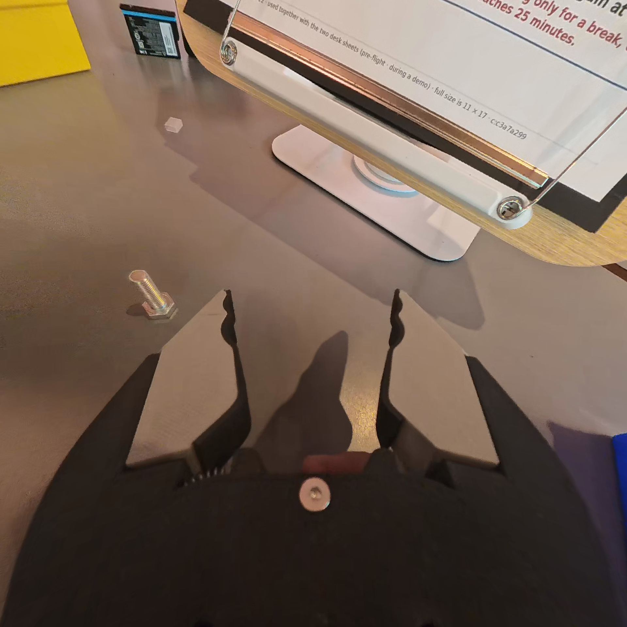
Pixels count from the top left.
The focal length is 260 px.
- Checking: how far is the document stand at (373, 190) from my camera right now?
A. 43 mm
B. 145 mm
C. 79 mm
D. 268 mm
- D. 268 mm
- Distance from camera: which is greater, point (611, 377) or the small dark card at (151, 32)?
A. point (611, 377)
B. the small dark card at (151, 32)
- B. the small dark card at (151, 32)
- Check which of point (439, 436) and the yellow sheet at (37, 40) is farther from the camera.
A. point (439, 436)
B. the yellow sheet at (37, 40)
- B. the yellow sheet at (37, 40)
- I'd like to know which is nearer the camera: point (91, 356) or point (152, 566).
A. point (91, 356)
B. point (152, 566)
- B. point (152, 566)
- Guess how far point (124, 367) is from the lens.
A. 378 mm
B. 156 mm
C. 588 mm
D. 243 mm
- B. 156 mm
- Taking depth into account, what's the distance between the small dark card at (151, 32) and the document stand at (373, 190)?
A. 589 mm
B. 328 mm
- B. 328 mm
- Not the pixel distance, the real one: how far is point (124, 367) from the yellow sheet at (37, 40)?
A. 1294 mm
B. 829 mm
C. 340 mm
D. 530 mm
- C. 340 mm
- Estimate the camera's range to point (370, 254).
A. 230 mm
B. 479 mm
- A. 230 mm
